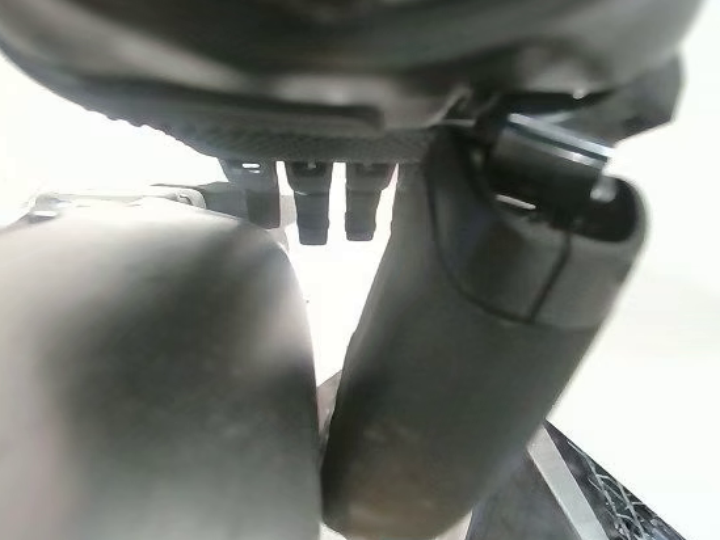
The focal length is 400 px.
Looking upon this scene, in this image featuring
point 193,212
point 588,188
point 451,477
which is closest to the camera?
point 588,188

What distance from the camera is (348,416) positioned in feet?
0.22

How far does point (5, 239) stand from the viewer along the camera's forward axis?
2.77 inches

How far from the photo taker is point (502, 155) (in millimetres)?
44

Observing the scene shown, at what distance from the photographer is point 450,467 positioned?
0.207 ft

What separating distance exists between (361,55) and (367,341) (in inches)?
1.49

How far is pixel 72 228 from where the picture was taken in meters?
0.07

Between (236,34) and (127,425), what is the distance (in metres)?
0.05

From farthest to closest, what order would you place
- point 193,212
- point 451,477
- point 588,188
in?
point 193,212 → point 451,477 → point 588,188

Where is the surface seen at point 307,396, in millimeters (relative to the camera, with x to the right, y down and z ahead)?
(-10, 23, 72)

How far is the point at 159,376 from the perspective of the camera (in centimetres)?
5.6

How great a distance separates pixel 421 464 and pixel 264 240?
5.3 centimetres

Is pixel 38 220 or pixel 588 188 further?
pixel 38 220

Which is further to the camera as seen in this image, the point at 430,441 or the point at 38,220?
the point at 38,220

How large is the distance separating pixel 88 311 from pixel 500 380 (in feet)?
0.20

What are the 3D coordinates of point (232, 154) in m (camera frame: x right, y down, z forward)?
(-0.020, -0.019, 0.065)

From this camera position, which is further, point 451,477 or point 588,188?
point 451,477

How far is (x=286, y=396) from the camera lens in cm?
6.7

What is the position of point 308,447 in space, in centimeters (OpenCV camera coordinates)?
(-0.9, 3.0, 6.6)

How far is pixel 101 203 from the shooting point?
119mm

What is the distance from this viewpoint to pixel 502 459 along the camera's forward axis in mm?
61

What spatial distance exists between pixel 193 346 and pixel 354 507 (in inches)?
1.70

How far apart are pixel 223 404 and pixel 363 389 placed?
0.02 meters
